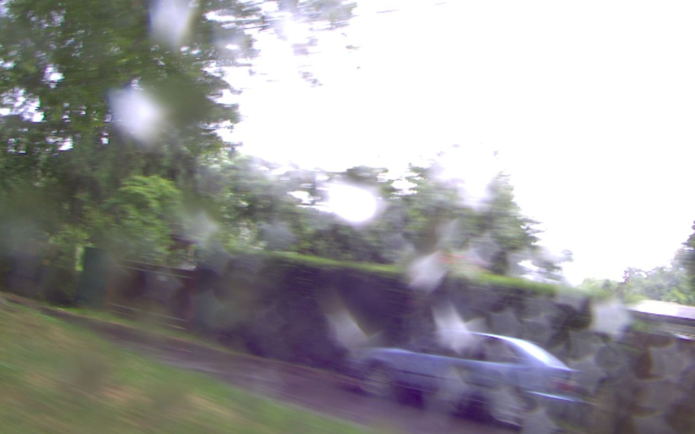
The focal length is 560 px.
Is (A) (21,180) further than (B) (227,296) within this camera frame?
Yes

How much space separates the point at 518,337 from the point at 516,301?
2.25 feet

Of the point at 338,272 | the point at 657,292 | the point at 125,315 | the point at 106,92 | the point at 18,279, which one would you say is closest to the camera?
the point at 106,92

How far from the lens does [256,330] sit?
1398cm

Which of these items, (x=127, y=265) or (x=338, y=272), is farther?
(x=127, y=265)

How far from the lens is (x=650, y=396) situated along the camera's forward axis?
28.5ft

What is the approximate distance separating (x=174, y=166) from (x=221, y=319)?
45.0ft

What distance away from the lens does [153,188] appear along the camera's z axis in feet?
69.4

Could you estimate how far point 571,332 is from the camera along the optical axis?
31.5 ft

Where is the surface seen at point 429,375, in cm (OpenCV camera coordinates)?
(137, 253, 902)

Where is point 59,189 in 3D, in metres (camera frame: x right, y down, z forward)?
(-12.61, -1.08, 26.35)

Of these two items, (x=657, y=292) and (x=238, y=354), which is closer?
(x=238, y=354)

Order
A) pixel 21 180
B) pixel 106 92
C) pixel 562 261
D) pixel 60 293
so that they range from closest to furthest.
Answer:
pixel 106 92
pixel 562 261
pixel 60 293
pixel 21 180

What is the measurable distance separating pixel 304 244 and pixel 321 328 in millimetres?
5021

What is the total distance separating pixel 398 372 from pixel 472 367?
1.28 m

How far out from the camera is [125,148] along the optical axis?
24179mm

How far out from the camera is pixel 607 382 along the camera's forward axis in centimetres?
909

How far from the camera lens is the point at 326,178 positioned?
587 inches

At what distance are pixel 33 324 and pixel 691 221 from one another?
29.4m

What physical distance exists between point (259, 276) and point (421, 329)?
4.76 m

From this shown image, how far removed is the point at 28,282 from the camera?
67.8ft

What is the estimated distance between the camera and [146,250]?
19328 millimetres

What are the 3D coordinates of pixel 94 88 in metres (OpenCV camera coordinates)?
(-5.76, -2.79, 13.82)
